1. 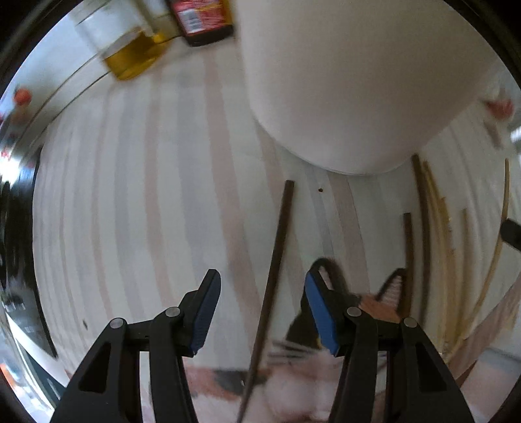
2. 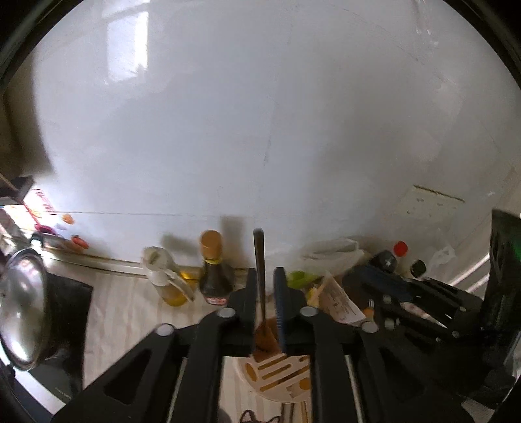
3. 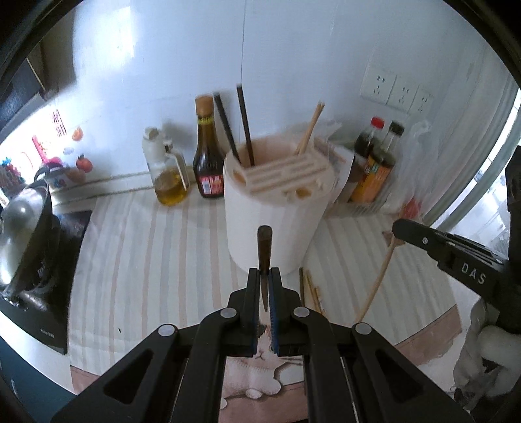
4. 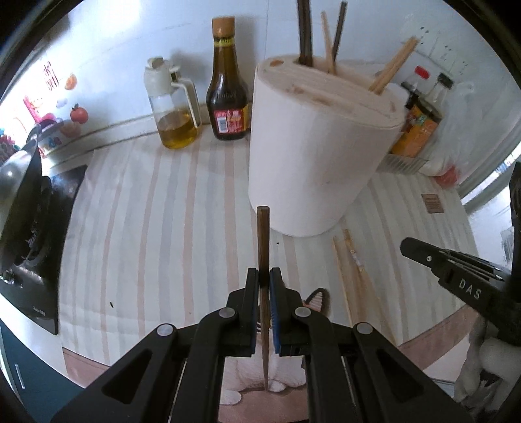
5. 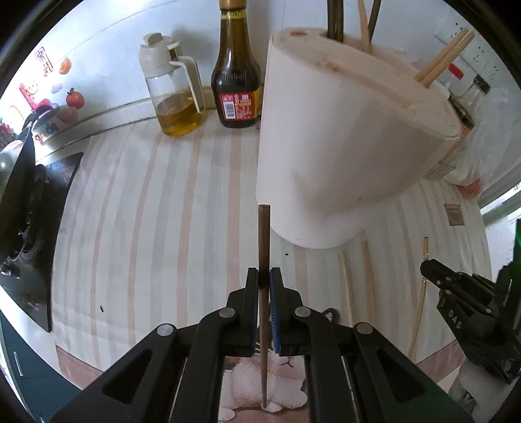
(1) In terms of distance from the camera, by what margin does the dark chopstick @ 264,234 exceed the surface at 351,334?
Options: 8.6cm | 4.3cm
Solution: 4.3cm
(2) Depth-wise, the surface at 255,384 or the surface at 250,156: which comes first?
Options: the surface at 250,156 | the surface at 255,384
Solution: the surface at 255,384
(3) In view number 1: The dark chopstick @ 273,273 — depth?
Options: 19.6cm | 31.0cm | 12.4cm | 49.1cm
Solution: 12.4cm
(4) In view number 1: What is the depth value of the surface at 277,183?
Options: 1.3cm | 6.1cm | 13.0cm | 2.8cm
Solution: 13.0cm
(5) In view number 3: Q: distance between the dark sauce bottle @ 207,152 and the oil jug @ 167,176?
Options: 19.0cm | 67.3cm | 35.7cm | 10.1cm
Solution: 10.1cm
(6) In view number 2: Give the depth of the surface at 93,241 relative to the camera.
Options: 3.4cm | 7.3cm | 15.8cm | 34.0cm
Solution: 34.0cm
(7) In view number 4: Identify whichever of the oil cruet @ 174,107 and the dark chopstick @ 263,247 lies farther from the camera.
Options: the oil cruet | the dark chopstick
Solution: the oil cruet
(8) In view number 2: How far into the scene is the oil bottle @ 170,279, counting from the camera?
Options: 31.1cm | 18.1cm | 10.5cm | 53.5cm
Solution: 31.1cm
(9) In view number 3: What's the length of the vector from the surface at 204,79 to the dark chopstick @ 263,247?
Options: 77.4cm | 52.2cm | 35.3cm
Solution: 35.3cm
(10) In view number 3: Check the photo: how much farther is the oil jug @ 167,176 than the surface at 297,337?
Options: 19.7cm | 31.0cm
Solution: 31.0cm
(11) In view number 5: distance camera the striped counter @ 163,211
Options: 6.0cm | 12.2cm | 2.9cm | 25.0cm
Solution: 25.0cm
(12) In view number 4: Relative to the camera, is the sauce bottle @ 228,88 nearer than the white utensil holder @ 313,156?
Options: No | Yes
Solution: No
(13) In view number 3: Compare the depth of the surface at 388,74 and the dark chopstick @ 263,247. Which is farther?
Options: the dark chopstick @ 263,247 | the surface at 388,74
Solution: the surface at 388,74
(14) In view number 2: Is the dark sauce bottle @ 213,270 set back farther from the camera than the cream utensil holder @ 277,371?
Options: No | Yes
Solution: Yes
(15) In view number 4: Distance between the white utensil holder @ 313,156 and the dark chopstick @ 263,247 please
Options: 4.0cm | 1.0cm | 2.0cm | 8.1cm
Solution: 8.1cm
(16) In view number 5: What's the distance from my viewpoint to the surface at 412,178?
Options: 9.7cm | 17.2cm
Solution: 9.7cm
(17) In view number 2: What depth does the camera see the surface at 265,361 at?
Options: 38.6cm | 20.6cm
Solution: 20.6cm
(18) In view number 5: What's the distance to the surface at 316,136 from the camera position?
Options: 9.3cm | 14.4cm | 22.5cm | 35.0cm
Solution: 9.3cm
